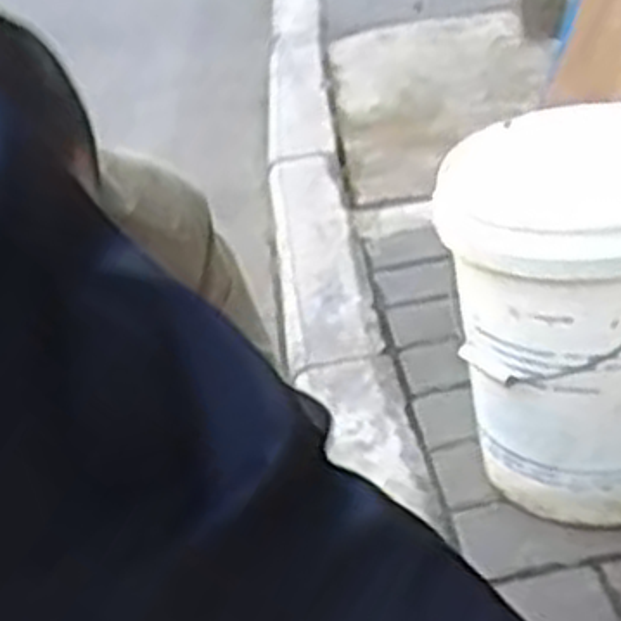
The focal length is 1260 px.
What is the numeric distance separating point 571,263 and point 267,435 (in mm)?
1009

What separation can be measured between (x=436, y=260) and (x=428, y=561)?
6.023 ft

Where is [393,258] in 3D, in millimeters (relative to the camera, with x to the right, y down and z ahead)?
(148, -93, 2256)

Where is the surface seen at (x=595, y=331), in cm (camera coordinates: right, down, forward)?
(28.9, 2.1, 128.0)

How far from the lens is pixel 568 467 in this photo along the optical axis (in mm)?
1403

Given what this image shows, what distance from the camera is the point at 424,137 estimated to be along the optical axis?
272.2cm

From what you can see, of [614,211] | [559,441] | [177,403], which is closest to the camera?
[177,403]

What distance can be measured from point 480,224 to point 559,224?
0.283 feet

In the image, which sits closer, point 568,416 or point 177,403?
point 177,403

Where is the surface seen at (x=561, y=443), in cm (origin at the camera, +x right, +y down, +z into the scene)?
(27.5, 14.6, 138.8)

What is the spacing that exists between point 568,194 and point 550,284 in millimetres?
111

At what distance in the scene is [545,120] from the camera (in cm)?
148.1

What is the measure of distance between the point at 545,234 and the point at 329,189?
4.443 feet

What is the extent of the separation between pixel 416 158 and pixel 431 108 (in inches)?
13.65

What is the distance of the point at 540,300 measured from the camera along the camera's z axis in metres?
1.29

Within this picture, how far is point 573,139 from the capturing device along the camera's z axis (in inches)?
56.18

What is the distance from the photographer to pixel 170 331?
0.29 meters

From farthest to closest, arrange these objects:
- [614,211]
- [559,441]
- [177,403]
[559,441] → [614,211] → [177,403]

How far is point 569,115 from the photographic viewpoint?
1477mm

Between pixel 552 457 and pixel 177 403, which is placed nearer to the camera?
pixel 177 403

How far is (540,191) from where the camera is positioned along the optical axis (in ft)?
4.39

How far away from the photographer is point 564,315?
1.29 meters

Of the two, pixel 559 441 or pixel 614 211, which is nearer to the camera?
pixel 614 211
